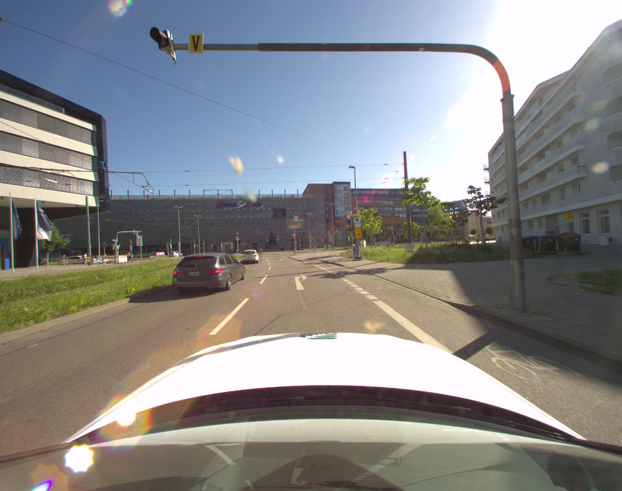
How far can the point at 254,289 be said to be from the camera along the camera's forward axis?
28.0ft

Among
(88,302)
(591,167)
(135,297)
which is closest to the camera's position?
(88,302)

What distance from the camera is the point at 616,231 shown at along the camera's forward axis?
2074 centimetres

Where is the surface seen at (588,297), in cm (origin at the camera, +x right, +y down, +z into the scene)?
(593, 114, 505)

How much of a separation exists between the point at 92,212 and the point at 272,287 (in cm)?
4034

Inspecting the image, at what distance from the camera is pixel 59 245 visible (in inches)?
1498

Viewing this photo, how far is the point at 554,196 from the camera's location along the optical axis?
2936cm

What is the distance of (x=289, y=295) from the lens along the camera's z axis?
734 centimetres

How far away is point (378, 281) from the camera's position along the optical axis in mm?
9608

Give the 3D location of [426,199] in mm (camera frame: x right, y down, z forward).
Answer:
(7889, -3156, 16601)

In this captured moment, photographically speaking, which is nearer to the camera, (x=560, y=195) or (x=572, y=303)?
(x=572, y=303)

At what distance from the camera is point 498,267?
10375 mm

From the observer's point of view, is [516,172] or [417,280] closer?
[516,172]

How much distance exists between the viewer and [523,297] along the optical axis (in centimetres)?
475

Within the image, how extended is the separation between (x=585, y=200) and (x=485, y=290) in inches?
1150

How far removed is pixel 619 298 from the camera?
15.7ft

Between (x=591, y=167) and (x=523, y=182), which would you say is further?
(x=523, y=182)

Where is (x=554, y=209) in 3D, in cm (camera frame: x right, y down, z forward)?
(3008, -434, 2928)

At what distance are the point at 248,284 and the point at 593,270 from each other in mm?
12308

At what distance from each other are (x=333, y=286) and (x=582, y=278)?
736 centimetres

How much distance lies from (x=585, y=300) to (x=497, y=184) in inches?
2264

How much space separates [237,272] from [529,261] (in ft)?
49.0

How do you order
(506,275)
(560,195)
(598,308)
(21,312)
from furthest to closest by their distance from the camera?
1. (560,195)
2. (506,275)
3. (21,312)
4. (598,308)
